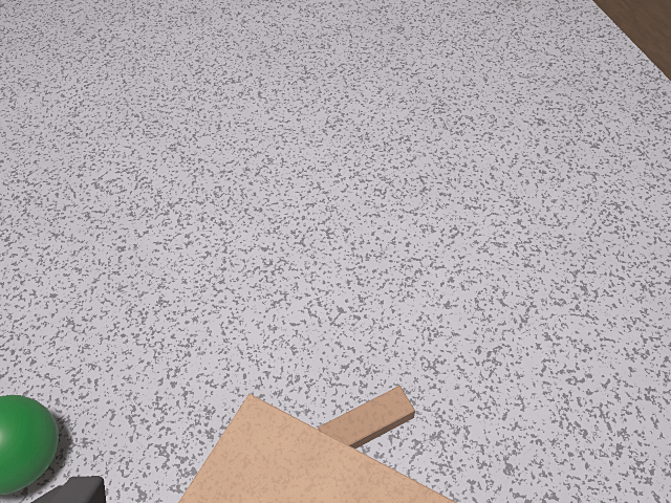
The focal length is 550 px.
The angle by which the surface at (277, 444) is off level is 0 deg.
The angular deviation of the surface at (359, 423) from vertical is 90 deg.
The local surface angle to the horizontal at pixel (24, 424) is 48 deg.
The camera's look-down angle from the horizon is 54 deg.
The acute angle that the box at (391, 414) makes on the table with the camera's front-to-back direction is 66 deg.
